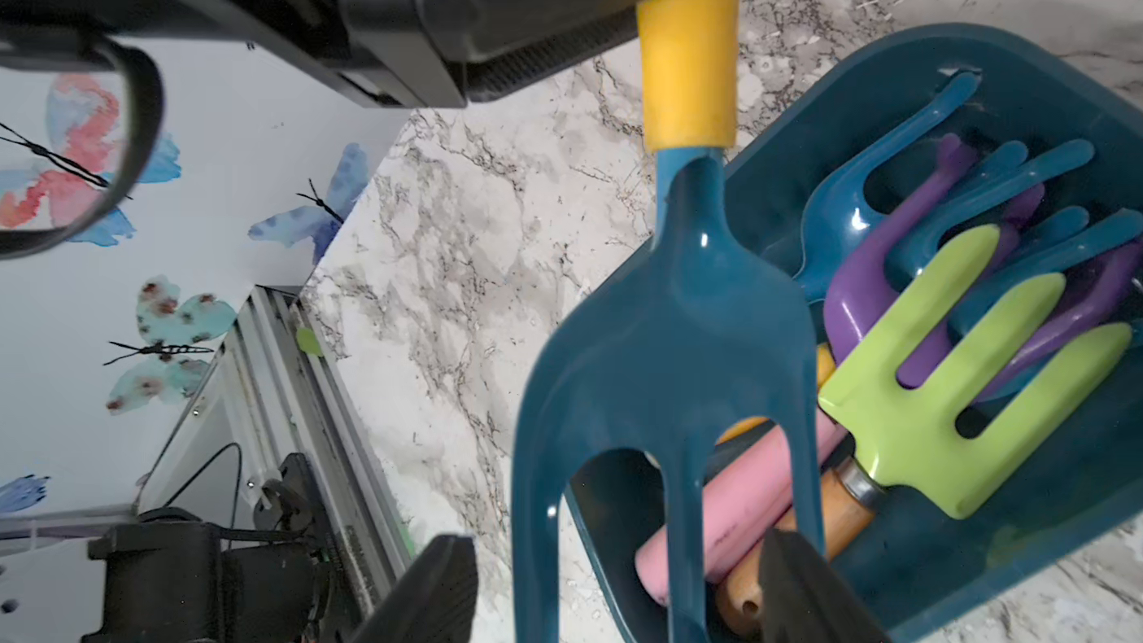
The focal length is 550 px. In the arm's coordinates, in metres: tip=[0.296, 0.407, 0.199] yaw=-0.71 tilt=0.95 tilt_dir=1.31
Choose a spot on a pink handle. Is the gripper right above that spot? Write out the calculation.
Pink handle: at (744, 492)
Where the gripper would land: (821, 516)
Gap right in the picture ≈ -0.020 m
Gap up in the picture ≈ 0.009 m
Picture right, in the arm's axes = (cos(yaw), sin(yaw)) = (cos(-0.71), sin(-0.71)) = (0.758, -0.652)
Picture up, in the arm's axes = (-sin(yaw), cos(yaw)) = (0.652, 0.758)
Move = gap right × picture right + gap up × picture up = -0.020 × (0.758, -0.652) + 0.009 × (0.652, 0.758) = (-0.009, 0.020) m
Target = tip + move = (0.296, 0.407) + (-0.009, 0.020) = (0.287, 0.427) m
Length of the move = √((-0.009)² + 0.020²) = 0.022 m
Lined up (within 0.02 m)? 0.022 ≥ 0.02, so no
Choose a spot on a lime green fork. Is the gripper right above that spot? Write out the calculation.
Lime green fork: at (914, 400)
Where the gripper would land: (821, 516)
Gap right in the picture ≈ 0.046 m
Gap up in the picture ≈ 0.041 m
Picture right, in the arm's axes = (cos(yaw), sin(yaw)) = (cos(-0.71), sin(-0.71)) = (0.758, -0.652)
Picture up, in the arm's axes = (-sin(yaw), cos(yaw)) = (0.652, 0.758)
Move = gap right × picture right + gap up × picture up = 0.046 × (0.758, -0.652) + 0.041 × (0.652, 0.758) = (0.062, 0.001) m
Target = tip + move = (0.296, 0.407) + (0.062, 0.001) = (0.358, 0.408) m
Length of the move = √(0.062² + 0.001²) = 0.062 m
Lined up (within 0.02 m)? 0.062 ≥ 0.02, so no
